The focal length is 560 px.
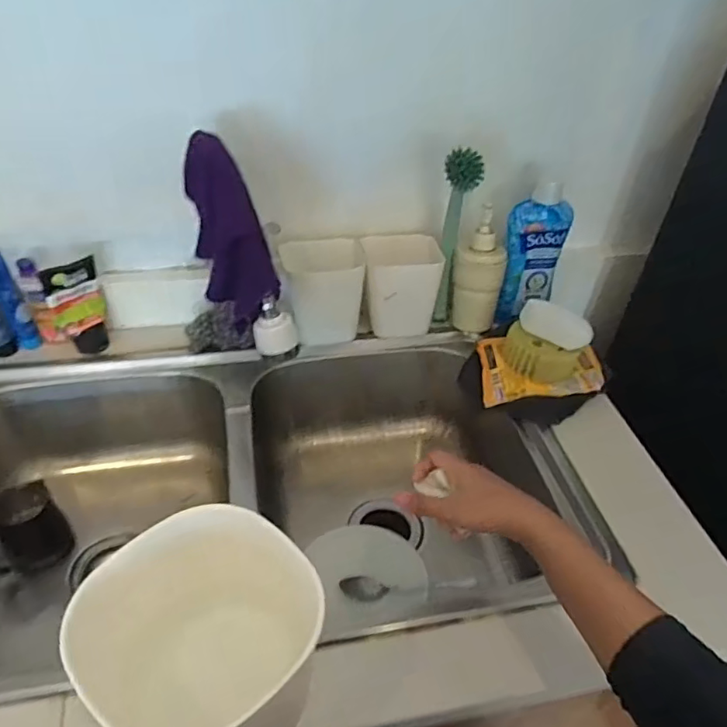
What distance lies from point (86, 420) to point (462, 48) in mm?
747

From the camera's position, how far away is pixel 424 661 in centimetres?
49.2

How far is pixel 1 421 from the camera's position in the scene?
0.769 m

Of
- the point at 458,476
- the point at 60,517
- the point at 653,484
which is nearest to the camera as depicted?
the point at 458,476

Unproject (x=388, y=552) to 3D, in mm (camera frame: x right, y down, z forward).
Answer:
(35, 264, 752)

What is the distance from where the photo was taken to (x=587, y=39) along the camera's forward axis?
0.799m

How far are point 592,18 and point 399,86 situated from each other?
0.875 feet

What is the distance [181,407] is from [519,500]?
1.812ft

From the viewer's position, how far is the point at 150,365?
0.818m

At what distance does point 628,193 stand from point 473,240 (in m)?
0.291

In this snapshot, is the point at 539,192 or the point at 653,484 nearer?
the point at 653,484

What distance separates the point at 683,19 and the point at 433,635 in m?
0.832

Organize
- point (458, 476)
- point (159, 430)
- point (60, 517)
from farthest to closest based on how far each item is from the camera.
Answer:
point (159, 430)
point (60, 517)
point (458, 476)

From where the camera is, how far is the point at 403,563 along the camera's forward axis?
74.1 centimetres

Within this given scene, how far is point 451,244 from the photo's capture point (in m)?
0.842

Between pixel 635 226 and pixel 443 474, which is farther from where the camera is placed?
pixel 635 226

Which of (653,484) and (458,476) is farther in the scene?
(653,484)

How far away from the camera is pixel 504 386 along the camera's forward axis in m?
0.763

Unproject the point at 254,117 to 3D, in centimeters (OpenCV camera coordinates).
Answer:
(-14.0, -31.2, 76.6)

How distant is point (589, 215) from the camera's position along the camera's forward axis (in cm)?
96.7

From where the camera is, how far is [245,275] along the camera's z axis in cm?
64.6

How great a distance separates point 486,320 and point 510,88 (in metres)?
0.320

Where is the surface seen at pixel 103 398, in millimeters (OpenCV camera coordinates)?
(-375, 55, 821)
